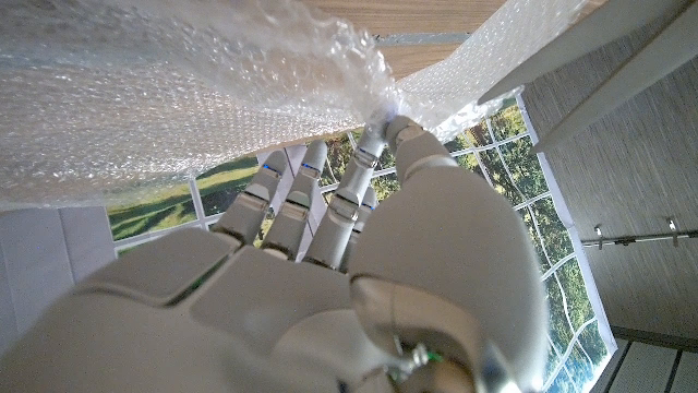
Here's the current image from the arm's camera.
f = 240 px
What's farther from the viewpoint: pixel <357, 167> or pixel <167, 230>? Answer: Pixel <167, 230>
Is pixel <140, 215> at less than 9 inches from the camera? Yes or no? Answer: No
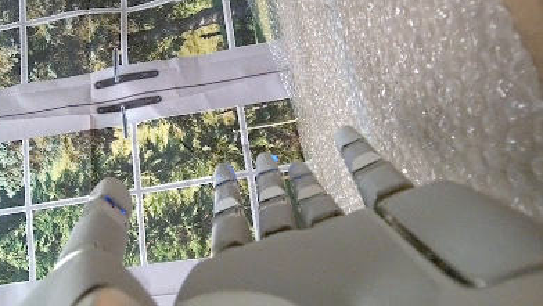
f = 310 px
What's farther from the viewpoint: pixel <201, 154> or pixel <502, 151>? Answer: Pixel <201, 154>
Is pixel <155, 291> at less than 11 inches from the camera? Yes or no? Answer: No
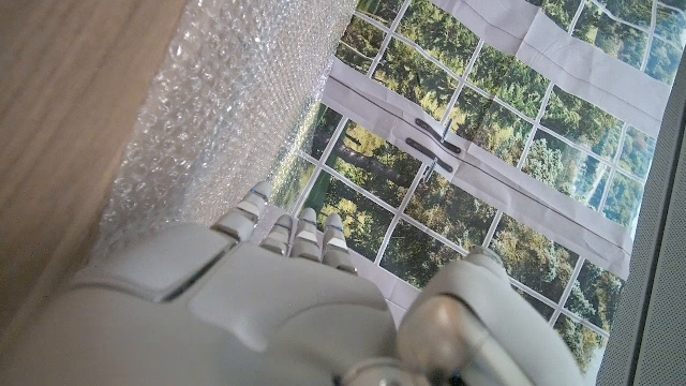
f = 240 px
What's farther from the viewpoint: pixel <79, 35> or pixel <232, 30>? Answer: Pixel <232, 30>
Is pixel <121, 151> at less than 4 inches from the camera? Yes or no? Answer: No
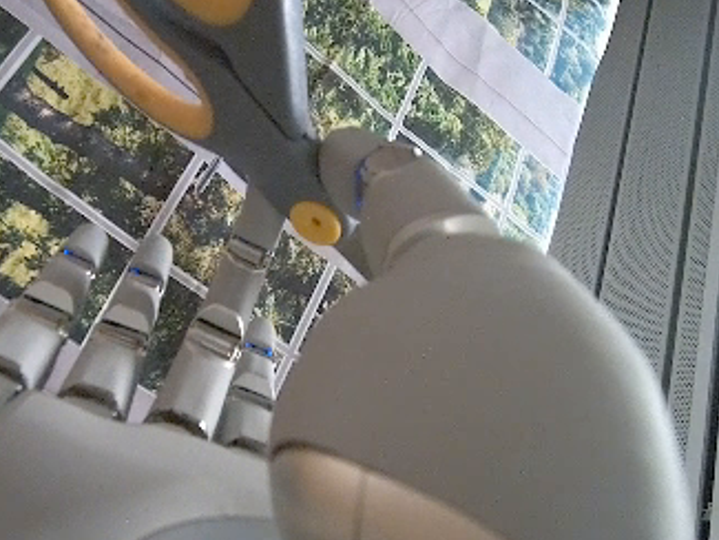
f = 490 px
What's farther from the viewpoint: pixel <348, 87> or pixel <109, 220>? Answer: Pixel <348, 87>
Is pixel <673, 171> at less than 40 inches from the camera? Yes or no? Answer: No
